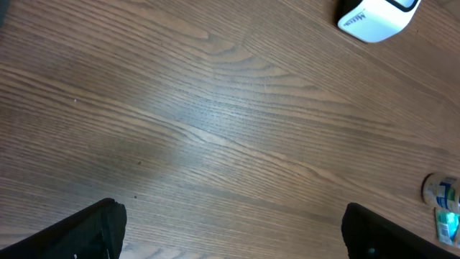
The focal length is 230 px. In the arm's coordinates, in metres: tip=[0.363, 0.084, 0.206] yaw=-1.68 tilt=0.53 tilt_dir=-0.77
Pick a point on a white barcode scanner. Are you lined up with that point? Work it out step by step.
White barcode scanner: pixel (374, 19)
Going straight down, the gripper lands at: (173, 149)
Error right in the picture ≈ 0.277 m
Error up in the picture ≈ 0.183 m
Picture right, in the arm's axes = (cos(yaw), sin(yaw)) = (cos(-1.68), sin(-1.68)) = (-0.109, -0.994)
Picture up, in the arm's axes = (-sin(yaw), cos(yaw)) = (0.994, -0.109)
Move = error right × picture right + error up × picture up = 0.277 × (-0.109, -0.994) + 0.183 × (0.994, -0.109) = (0.152, -0.295) m
Target = tip + move = (0.363, 0.084) + (0.152, -0.295) = (0.515, -0.211) m
Length of the move = √(0.152² + (-0.295)²) = 0.332 m
Lined up (within 0.02 m)? 0.332 ≥ 0.02, so no
